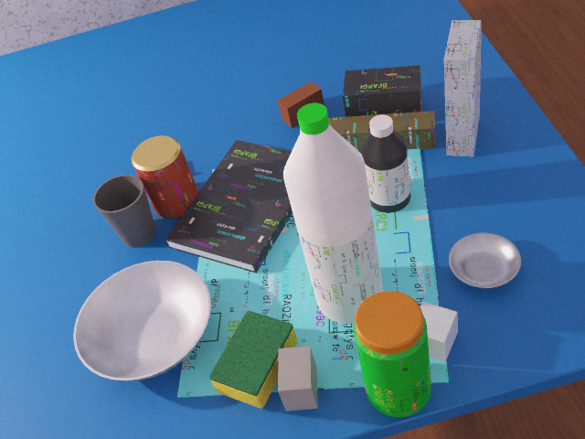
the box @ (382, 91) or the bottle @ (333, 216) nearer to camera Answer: The bottle
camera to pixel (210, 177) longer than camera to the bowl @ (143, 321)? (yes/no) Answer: Yes
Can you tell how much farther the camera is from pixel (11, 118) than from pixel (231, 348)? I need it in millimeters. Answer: 480 millimeters
